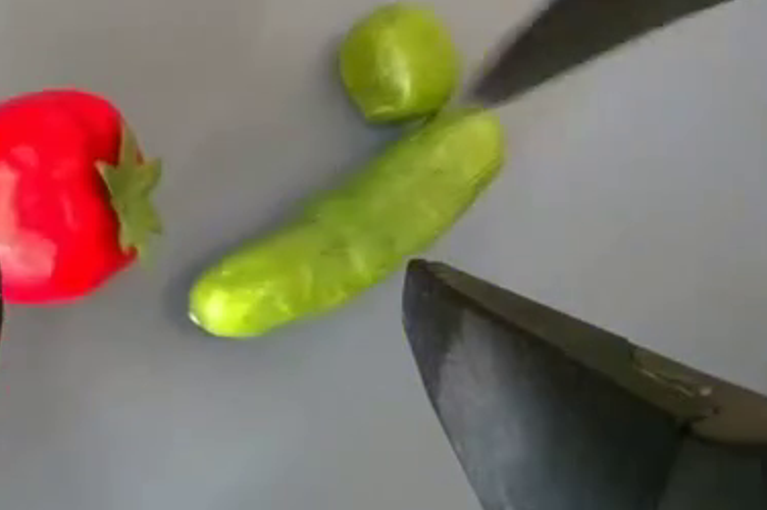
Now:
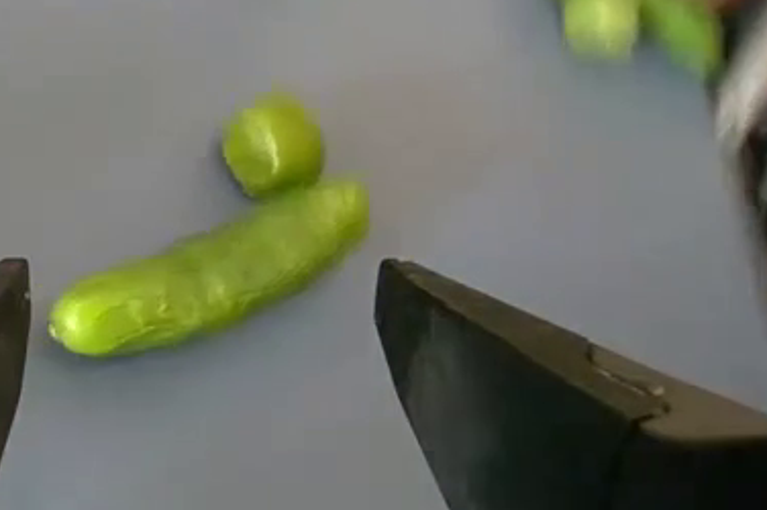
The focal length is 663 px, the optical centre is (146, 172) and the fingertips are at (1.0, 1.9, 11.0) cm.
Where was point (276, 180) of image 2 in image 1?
[405, 112]
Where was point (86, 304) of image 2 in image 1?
[232, 295]
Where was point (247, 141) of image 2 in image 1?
[373, 67]
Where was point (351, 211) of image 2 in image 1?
[491, 156]
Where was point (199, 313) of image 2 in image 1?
[343, 293]
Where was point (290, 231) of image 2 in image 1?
[430, 187]
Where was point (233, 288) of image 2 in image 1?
[375, 261]
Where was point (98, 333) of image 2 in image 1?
[244, 321]
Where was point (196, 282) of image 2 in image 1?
[344, 262]
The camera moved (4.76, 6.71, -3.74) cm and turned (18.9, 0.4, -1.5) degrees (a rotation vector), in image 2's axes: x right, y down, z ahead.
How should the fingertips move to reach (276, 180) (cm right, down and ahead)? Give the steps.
Match in image 1: (405, 112)
Lens distortion: small
Without the rotation = (405, 112) rotated by (-18.9, -0.4, 1.5) degrees = (405, 341)
Disparity in y = 341 - 180 = 161 px
Pixels from centre = 341 - 172 = 169 px
Depth = (focal length · move down - pixels from centre · move ahead) / disparity = (663 · 6.71 - 169 · (-3.74)) / 161 = (4448.73 - (-632.06)) / 161 = 5080.79 / 161 = 31.6 cm
Right of the camera = (x - centre x) · depth / focal length = (276 - 146) · 31.6 / 663 = 6.2 cm
Down from the camera = (y - centre y) · depth / focal length = (180 - 172) · 31.6 / 663 = 0.4 cm
From the fingertips = (right, down, depth) - fingertips = (6.2, 0.4, 31.6) - (1.0, 1.9, 11.0) = (5.2, -1.5, 20.6) cm
Between the fingers? no
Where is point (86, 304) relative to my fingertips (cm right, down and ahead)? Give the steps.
Match in image 1: (232, 295)
Lens distortion: small
Without the rotation = (232, 295) rotated by (-18.9, -0.4, 1.5) degrees = (231, 548)
Disparity in y = 548 - 304 = 244 px
Pixels from centre = 548 - 172 = 376 px
Depth = (focal length · move down - pixels from centre · move ahead) / disparity = (663 · 6.71 - 376 · (-3.74)) / 244 = (4448.73 - (-1406.24)) / 244 = 5854.97 / 244 = 24.0 cm
Right of the camera = (x - centre x) · depth / focal length = (86 - 146) · 24.0 / 663 = -2.2 cm
Down from the camera = (y - centre y) · depth / focal length = (304 - 172) · 24.0 / 663 = 4.8 cm
From the fingertips = (right, down, depth) - fingertips = (-2.2, 4.8, 24.0) - (1.0, 1.9, 11.0) = (-3.2, 2.9, 13.0) cm
Between the fingers? no
